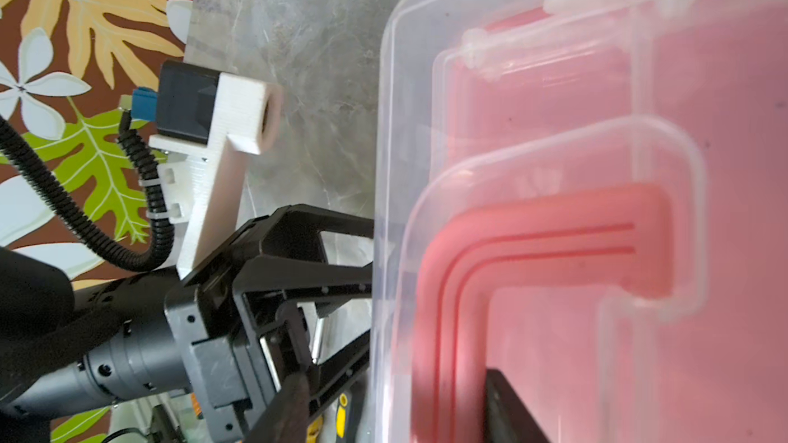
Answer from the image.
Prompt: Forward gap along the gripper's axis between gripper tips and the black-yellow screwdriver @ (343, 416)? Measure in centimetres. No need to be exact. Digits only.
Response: 12

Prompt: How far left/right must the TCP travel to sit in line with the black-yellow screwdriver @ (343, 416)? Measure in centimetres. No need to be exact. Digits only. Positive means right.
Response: -3

